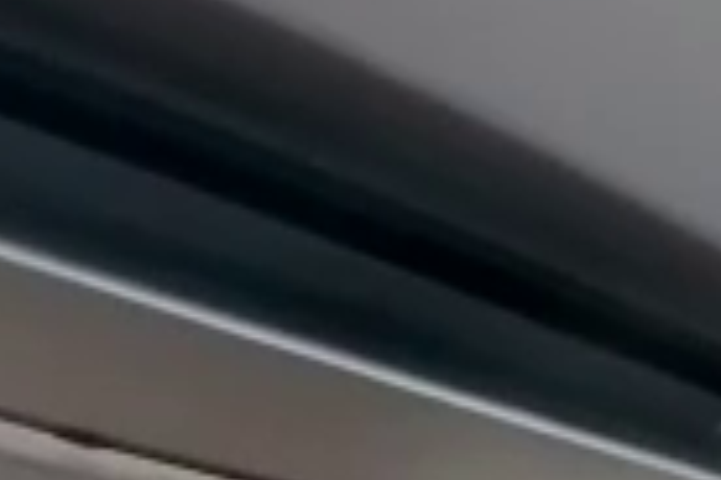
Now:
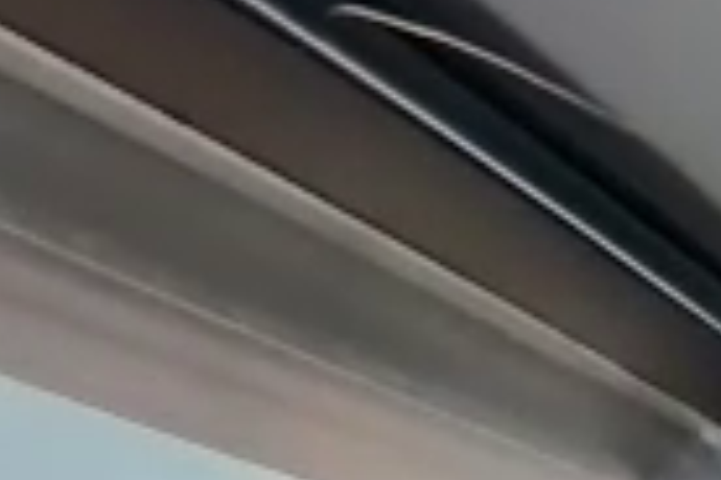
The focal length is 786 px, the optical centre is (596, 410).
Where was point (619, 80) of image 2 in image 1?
out of view
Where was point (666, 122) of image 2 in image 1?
out of view
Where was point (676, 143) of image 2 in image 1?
out of view
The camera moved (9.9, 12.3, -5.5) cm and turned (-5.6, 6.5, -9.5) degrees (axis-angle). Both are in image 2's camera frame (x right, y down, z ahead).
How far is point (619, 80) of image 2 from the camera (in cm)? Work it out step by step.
Same point in image 1: out of view, so can't triangulate
Depth by eye ≈ 44.6 cm
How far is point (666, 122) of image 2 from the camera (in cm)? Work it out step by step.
Same point in image 1: out of view, so can't triangulate
Depth by eye ≈ 47.7 cm
